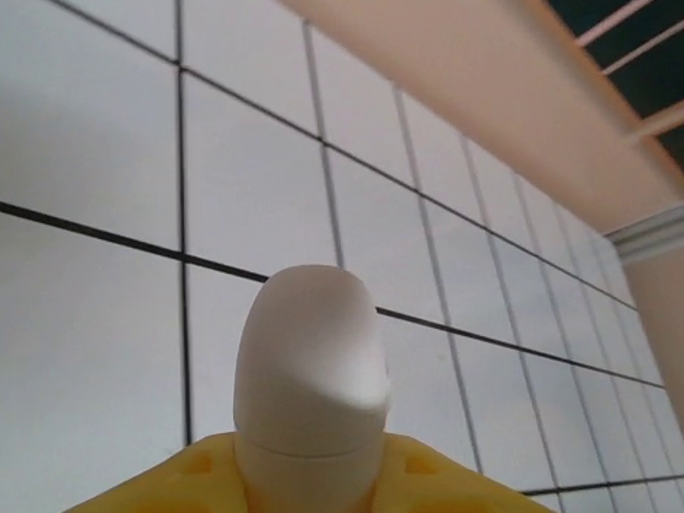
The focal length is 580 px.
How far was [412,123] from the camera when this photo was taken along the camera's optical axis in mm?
445

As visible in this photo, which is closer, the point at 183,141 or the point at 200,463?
the point at 200,463

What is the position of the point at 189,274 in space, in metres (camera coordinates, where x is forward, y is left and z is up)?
(0.224, 0.061, -0.007)

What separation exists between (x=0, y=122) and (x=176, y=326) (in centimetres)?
9.3

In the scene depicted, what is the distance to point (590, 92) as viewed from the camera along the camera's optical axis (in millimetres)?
523

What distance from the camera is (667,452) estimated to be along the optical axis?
0.630 meters

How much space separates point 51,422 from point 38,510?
2.5cm

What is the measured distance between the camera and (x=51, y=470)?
15.8 centimetres

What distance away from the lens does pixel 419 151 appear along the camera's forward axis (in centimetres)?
43.8

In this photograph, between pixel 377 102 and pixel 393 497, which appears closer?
pixel 393 497

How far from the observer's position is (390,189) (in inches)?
14.93

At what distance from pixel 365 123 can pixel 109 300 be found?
242 mm

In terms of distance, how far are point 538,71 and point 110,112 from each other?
0.374 metres

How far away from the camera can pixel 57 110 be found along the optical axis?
0.205 meters

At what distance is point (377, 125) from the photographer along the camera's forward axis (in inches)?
15.79

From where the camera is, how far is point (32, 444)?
0.156m

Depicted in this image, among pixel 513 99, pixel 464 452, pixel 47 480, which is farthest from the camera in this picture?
pixel 513 99

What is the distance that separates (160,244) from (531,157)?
47.9 centimetres

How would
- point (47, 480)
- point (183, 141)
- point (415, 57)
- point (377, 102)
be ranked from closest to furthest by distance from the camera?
1. point (47, 480)
2. point (183, 141)
3. point (377, 102)
4. point (415, 57)

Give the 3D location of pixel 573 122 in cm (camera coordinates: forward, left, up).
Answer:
(56.3, -21.8, 12.7)

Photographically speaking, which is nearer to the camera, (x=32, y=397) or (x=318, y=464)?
(x=318, y=464)

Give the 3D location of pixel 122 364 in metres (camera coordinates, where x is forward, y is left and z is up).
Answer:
(0.188, 0.074, -0.037)

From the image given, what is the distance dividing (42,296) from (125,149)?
2.92 inches
